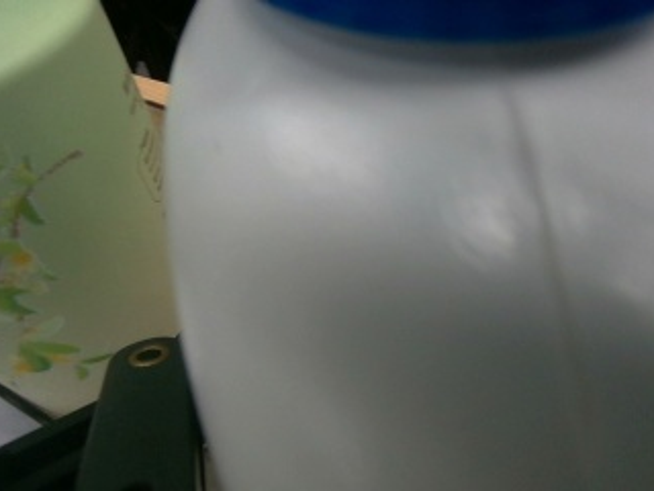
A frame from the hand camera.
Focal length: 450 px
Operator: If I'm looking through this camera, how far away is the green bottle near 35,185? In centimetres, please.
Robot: 9.0 centimetres
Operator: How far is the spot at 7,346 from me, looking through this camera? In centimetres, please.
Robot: 11.4 centimetres
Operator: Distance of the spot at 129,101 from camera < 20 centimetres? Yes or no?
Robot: yes
